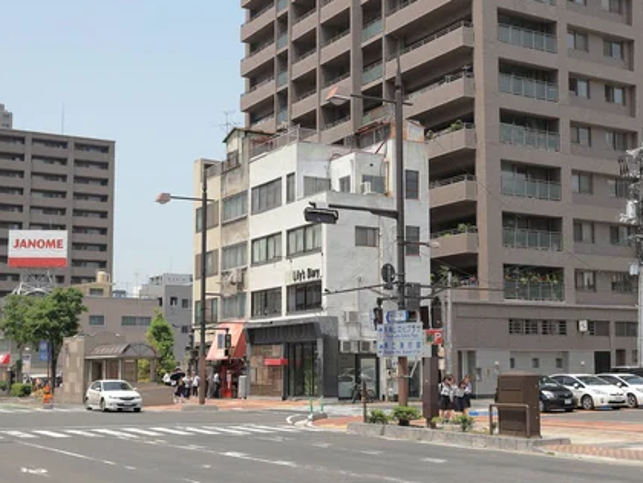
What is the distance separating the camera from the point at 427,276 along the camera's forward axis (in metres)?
52.1

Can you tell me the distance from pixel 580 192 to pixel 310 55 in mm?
23911

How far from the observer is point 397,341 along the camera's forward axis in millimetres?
26591

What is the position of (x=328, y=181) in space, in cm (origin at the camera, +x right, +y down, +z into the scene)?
(41, -353, 5400)

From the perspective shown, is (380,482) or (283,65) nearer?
(380,482)

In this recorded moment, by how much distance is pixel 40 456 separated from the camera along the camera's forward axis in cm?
1982

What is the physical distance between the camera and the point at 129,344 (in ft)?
179

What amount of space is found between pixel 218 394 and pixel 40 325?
65.6ft

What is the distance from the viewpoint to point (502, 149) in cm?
5518

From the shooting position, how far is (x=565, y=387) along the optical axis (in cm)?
3829

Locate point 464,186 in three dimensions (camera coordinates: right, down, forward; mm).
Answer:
(8538, -3288, 54132)

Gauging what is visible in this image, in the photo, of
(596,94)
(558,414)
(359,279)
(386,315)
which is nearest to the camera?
(386,315)

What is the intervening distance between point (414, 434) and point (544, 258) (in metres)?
33.8

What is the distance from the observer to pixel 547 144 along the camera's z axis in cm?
5737

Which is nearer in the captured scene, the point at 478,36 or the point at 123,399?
the point at 123,399

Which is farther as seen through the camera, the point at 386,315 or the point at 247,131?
the point at 247,131

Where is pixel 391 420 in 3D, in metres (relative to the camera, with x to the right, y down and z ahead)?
(2.08, 5.34, 27.00)

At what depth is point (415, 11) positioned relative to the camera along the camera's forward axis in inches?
2333

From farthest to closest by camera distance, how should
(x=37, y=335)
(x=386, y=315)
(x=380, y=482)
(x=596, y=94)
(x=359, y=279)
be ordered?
(x=37, y=335), (x=596, y=94), (x=359, y=279), (x=386, y=315), (x=380, y=482)

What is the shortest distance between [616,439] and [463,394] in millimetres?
11651

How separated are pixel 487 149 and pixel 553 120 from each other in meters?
6.61

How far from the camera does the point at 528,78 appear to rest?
57.6m

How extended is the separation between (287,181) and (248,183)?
5.03 meters
